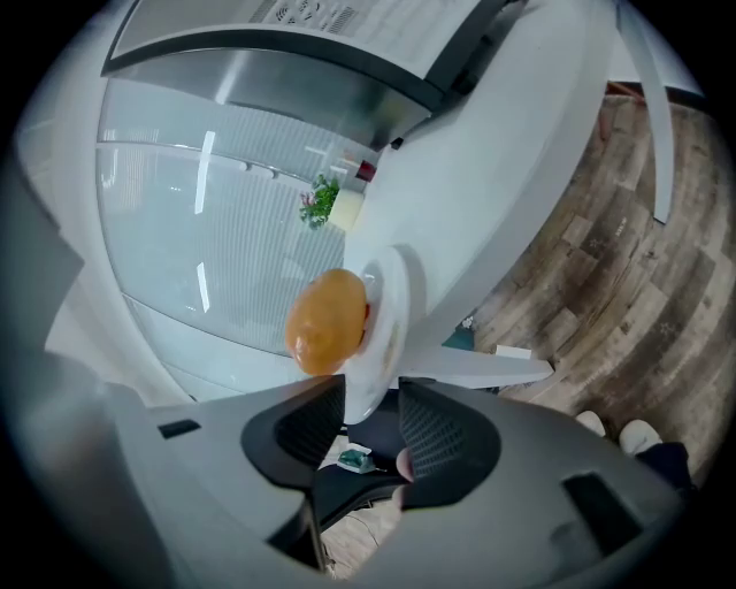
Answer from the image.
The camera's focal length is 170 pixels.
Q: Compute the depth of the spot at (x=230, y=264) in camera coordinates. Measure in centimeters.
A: About 68.5 centimeters
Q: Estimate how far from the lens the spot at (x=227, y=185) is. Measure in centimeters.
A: About 48.8 centimeters
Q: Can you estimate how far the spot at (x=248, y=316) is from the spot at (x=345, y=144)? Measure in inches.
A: About 38.4 inches
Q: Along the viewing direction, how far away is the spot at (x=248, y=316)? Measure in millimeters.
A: About 884 millimeters
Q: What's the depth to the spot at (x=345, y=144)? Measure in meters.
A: About 0.430 meters
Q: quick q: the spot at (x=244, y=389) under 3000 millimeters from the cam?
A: Yes
